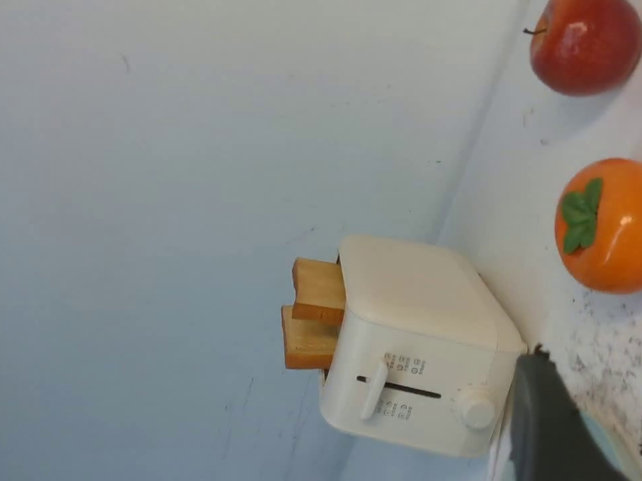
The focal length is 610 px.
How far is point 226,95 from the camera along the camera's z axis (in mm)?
779

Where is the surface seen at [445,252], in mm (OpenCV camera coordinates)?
(137, 14, 663)

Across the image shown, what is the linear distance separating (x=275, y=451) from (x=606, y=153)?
892 mm

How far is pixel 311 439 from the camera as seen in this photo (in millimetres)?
1138

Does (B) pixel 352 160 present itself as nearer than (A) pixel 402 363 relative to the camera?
No

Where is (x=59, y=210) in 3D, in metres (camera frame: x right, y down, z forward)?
(-0.354, -0.041, 0.859)

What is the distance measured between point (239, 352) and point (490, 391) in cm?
59.3

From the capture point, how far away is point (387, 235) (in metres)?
0.914

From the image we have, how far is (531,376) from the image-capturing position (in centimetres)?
9.8

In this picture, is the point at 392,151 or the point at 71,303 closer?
the point at 392,151

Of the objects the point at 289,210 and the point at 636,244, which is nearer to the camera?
the point at 636,244

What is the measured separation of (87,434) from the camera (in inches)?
43.28

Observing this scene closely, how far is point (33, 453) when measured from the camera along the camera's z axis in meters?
1.109

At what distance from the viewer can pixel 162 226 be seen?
882mm

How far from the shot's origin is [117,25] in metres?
0.723

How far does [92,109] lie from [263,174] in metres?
0.225

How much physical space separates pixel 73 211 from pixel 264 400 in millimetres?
458

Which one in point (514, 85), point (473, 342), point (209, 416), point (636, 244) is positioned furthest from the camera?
point (209, 416)

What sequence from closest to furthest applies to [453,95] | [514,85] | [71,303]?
[514,85] → [453,95] → [71,303]

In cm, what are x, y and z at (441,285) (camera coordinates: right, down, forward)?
(10.9, 4.1, 54.5)

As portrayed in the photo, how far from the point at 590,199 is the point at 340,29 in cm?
46.0

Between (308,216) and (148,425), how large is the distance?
51.4 centimetres

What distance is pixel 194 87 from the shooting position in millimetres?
771
